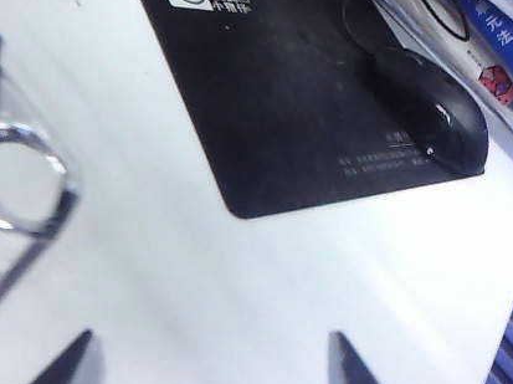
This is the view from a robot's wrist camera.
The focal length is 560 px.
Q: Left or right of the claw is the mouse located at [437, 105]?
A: Right.
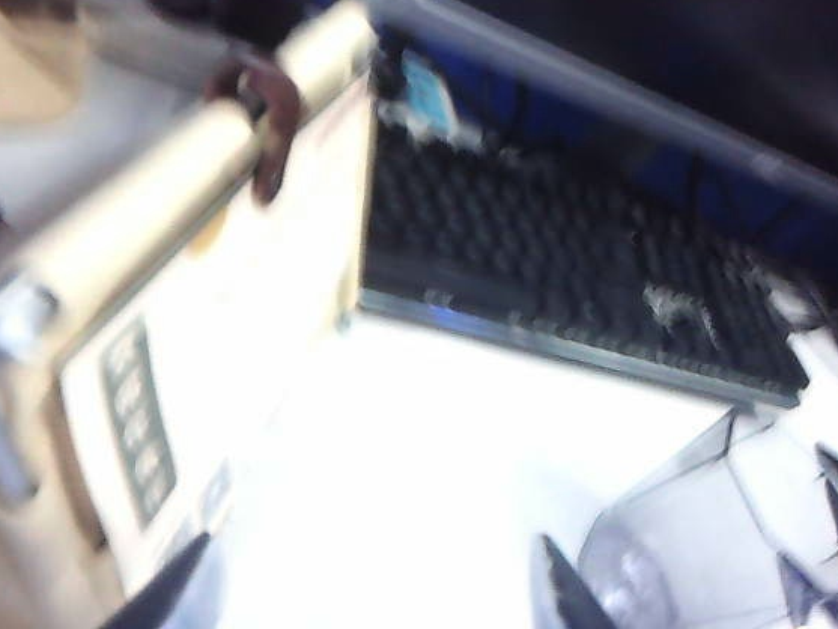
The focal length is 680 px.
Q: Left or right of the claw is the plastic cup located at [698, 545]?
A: Right.
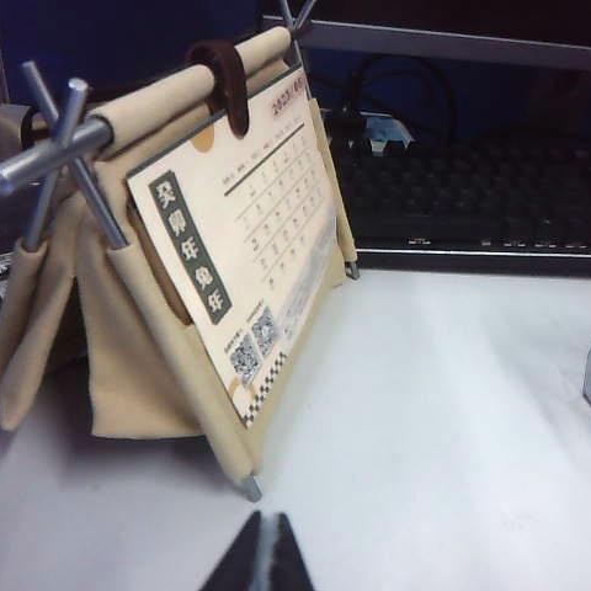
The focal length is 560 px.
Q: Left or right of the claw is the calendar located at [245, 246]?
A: Left.
